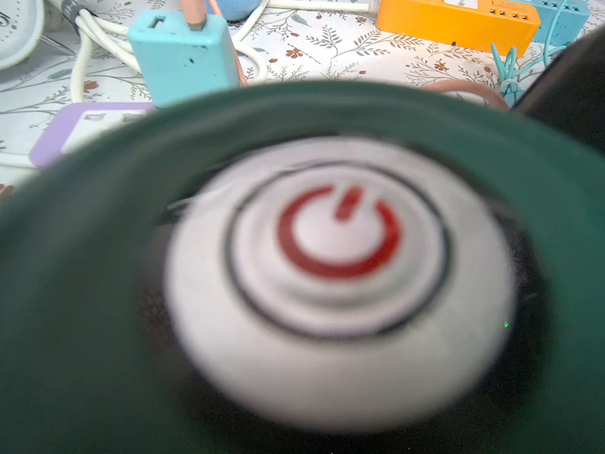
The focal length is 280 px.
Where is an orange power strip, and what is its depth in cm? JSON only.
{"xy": [435, 13], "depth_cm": 27.4}
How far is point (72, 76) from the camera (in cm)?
20.5
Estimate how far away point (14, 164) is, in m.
0.169
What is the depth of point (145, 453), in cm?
6.4
